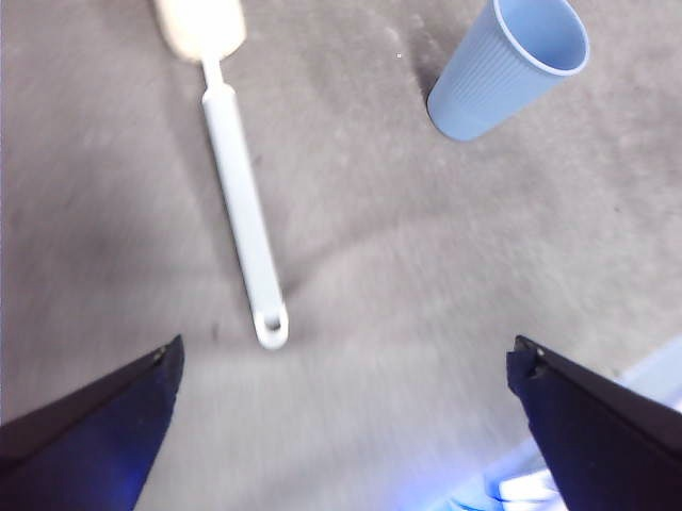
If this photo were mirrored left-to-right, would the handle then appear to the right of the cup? Yes.
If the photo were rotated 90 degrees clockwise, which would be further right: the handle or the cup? The cup.
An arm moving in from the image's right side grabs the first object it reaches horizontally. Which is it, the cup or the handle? The cup.
